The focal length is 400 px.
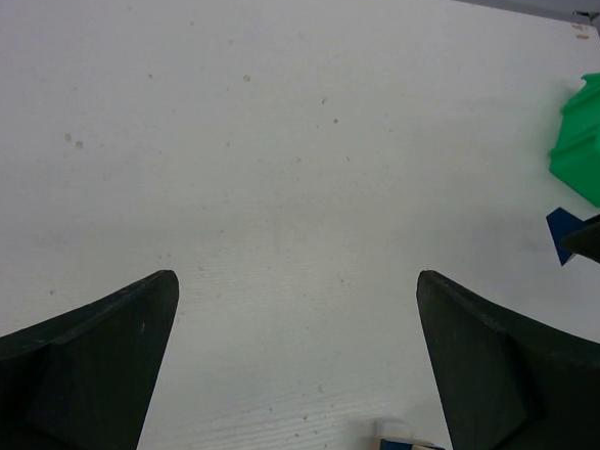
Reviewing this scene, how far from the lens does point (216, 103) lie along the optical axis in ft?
1.376

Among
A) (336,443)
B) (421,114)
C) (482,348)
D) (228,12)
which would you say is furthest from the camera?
(421,114)

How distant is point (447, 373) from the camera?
11.5 centimetres

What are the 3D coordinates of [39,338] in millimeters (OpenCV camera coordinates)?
(-56, 24, 87)

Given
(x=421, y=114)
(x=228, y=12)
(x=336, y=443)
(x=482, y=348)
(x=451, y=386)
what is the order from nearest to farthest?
(x=482, y=348) < (x=451, y=386) < (x=336, y=443) < (x=228, y=12) < (x=421, y=114)

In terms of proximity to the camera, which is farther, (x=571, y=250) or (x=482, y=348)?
(x=571, y=250)

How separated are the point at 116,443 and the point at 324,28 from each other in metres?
0.496

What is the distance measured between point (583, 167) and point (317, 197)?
0.374 meters

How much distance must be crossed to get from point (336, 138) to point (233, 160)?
0.401ft

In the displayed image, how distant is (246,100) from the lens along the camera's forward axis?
431 millimetres

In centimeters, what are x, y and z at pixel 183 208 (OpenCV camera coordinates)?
(-10.9, -1.6, 37.9)

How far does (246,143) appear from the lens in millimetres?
418

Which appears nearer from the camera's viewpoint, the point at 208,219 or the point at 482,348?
the point at 482,348

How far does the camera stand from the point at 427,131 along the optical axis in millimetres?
498

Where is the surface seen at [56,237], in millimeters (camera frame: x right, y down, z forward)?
(-205, 11, 340)

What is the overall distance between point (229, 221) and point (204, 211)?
0.98 inches

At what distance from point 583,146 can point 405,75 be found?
0.826 feet

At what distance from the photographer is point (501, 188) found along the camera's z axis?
0.512 m

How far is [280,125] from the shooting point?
436 millimetres

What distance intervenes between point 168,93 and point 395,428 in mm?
403

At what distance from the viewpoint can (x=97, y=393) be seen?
9.9 centimetres

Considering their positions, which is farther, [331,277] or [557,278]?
[557,278]

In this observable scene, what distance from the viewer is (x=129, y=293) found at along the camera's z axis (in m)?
0.120
